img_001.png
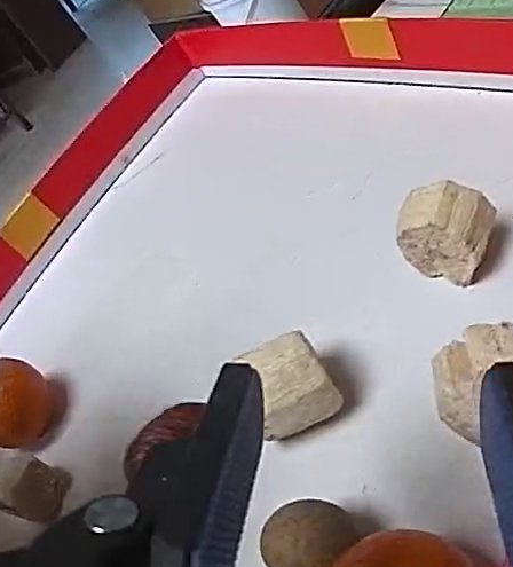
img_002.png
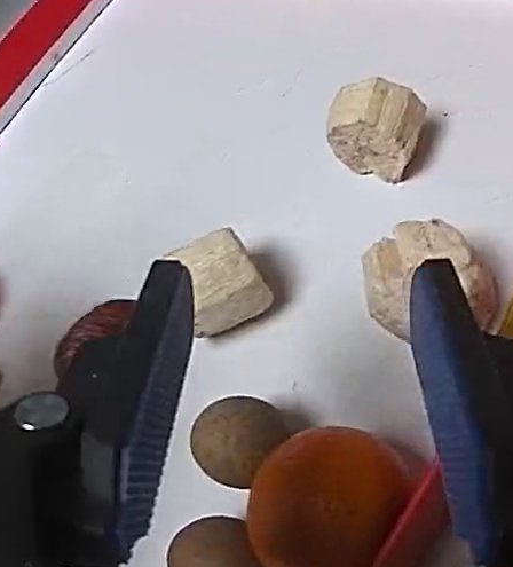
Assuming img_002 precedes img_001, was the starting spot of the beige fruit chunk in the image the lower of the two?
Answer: No
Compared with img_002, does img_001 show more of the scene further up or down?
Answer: Up
